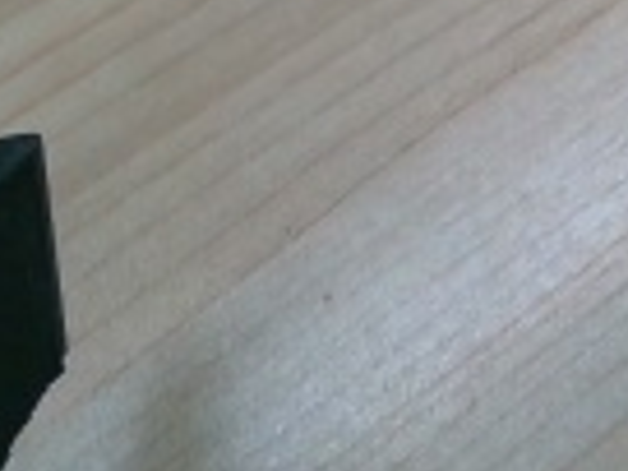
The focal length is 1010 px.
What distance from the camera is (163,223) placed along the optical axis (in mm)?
120

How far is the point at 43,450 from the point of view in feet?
0.366

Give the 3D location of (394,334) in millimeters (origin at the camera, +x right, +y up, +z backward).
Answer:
(9, -11, -112)

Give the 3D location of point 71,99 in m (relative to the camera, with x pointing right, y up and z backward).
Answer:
(-0.030, 0.017, -0.128)

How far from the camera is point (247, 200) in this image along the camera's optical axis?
12.0 centimetres

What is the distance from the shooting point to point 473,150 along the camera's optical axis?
0.391 ft

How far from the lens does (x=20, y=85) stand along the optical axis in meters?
0.129

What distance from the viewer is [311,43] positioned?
0.127 metres

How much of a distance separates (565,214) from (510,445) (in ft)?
0.089

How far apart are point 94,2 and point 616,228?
0.240ft

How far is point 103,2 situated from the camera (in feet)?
0.436

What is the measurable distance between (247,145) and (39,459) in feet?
0.136

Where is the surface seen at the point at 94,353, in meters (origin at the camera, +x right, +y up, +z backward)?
(-0.024, -0.013, -0.115)

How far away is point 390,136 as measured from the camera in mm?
121

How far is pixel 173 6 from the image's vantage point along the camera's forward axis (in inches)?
5.18
